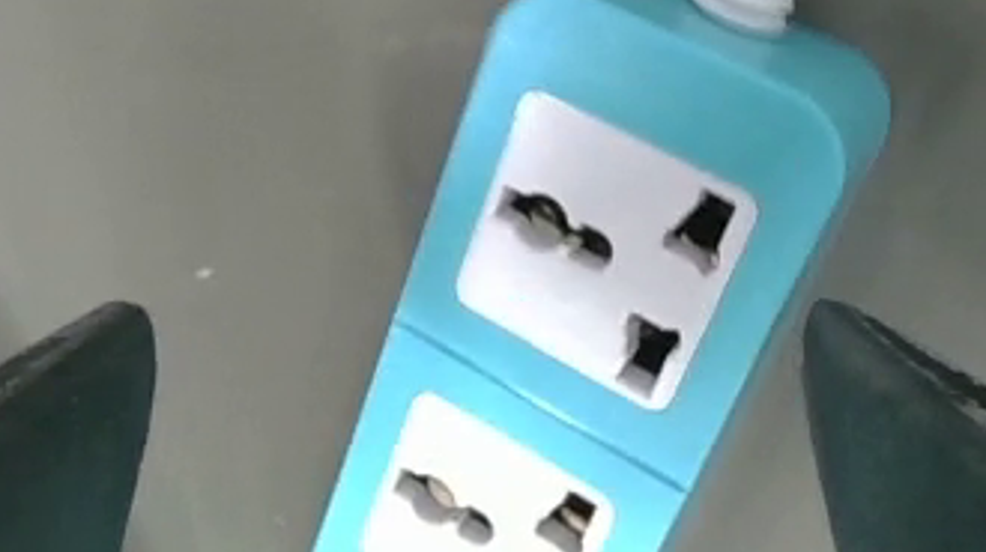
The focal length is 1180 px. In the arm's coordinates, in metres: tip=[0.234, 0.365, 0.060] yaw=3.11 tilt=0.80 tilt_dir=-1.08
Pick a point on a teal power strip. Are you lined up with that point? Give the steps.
Teal power strip: pixel (628, 225)
Where the gripper would land if lowered straight down: (539, 289)
Gap right in the picture ~ 0.013 m
Gap up in the picture ~ 0.011 m
Picture right, in the arm's axes = (cos(yaw), sin(yaw)) = (cos(3.11), sin(3.11)) = (-1.000, 0.032)
Picture up, in the arm's axes = (-sin(yaw), cos(yaw)) = (-0.032, -1.000)
Move = gap right * picture right + gap up * picture up = 0.013 * (-1.000, 0.032) + 0.011 * (-0.032, -1.000) = (-0.013, -0.011) m
New position = tip + move = (0.234, 0.365) + (-0.013, -0.011) = (0.221, 0.354) m
Length of the move = sqrt((-0.013)**2 + (-0.011)**2) = 0.017 m
Lined up (within 0.02 m)? 0.017 < 0.02, so yes
